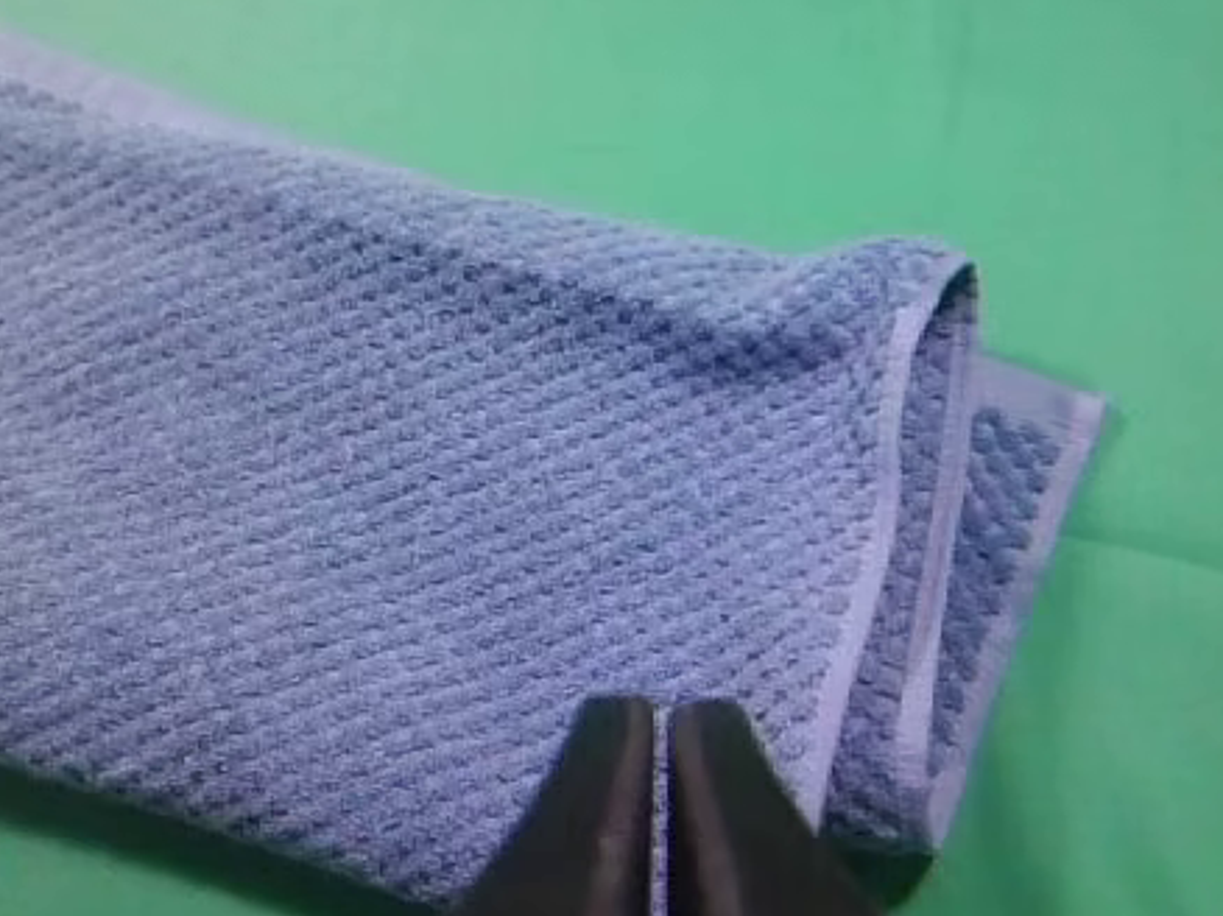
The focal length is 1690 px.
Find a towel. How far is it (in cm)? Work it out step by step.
Position in the image: (322, 437)
Edges: (296, 856), (447, 189)
Apparent span = √((447 − 296)² + (856 − 189)²) = 684 px
Physical span ≈ 19.9 cm
Distance = focal length × physical span ÷ apparent span = 1690 × 19.9 ÷ 684 = 49.2 cm
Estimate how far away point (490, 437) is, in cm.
47.9
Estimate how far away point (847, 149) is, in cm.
53.7
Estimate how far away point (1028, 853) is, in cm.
43.6
